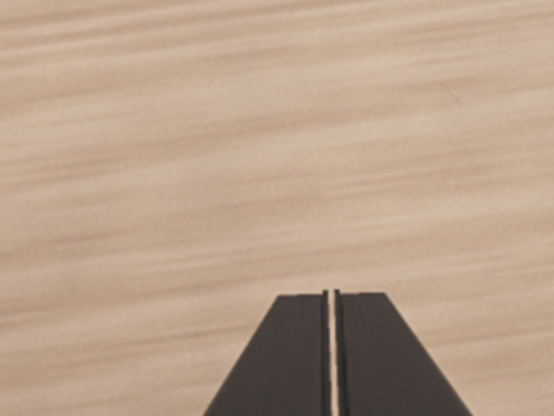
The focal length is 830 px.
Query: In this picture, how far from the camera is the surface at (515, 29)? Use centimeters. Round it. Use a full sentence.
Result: The distance between the lens and the surface at (515, 29) is 19 centimeters.
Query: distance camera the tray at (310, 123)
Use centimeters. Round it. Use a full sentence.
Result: From the lens, the tray at (310, 123) is about 19 centimeters away.
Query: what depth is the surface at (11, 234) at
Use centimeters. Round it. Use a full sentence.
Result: Along the camera's viewing axis, the surface at (11, 234) is 19 centimeters out.
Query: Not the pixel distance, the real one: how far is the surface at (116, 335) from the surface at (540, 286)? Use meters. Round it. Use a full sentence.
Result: The vector from the surface at (116, 335) to the surface at (540, 286) has a length of 0.09 meters.
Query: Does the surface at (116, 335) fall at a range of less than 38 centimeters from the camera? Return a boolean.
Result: true
